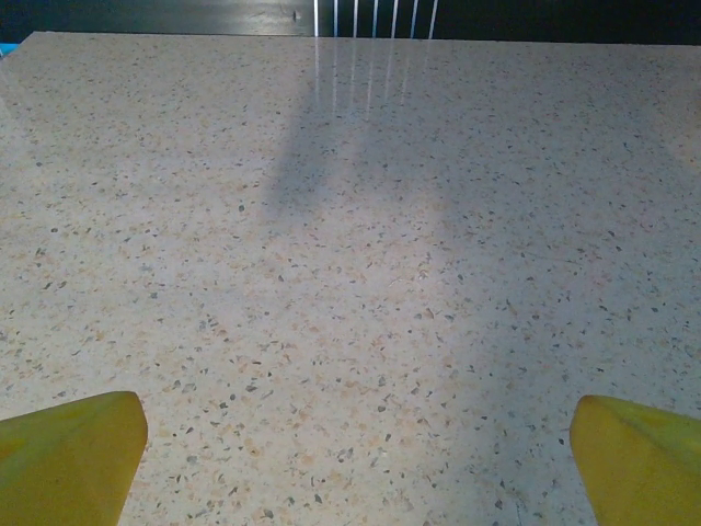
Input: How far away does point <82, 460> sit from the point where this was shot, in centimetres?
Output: approximately 7.5 cm
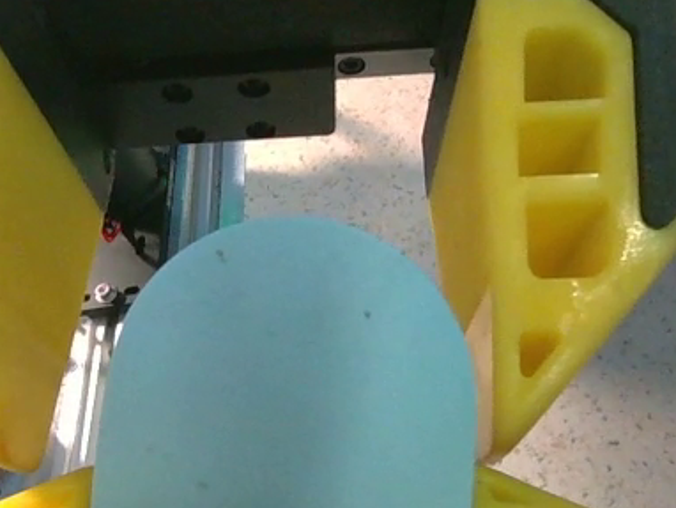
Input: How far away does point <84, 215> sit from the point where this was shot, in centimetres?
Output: approximately 12.6 cm
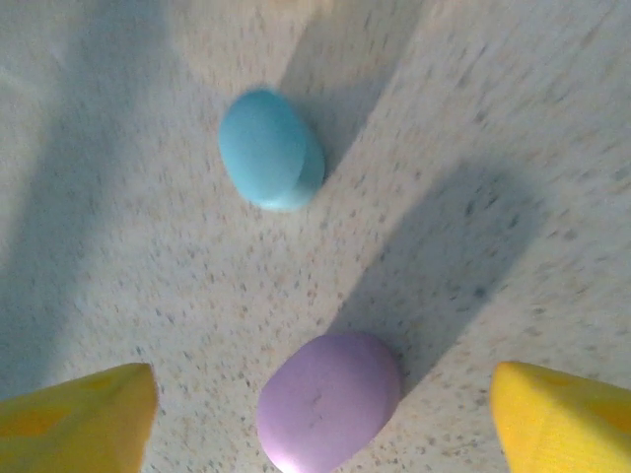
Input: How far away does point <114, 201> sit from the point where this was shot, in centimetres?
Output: approximately 25.7 cm
